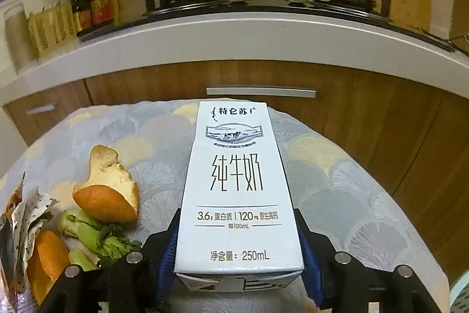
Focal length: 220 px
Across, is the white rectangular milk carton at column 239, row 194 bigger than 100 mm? no
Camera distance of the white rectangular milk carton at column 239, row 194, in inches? 4.3 in
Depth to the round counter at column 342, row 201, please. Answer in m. 0.168 m
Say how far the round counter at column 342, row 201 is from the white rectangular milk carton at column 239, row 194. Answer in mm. 105 mm
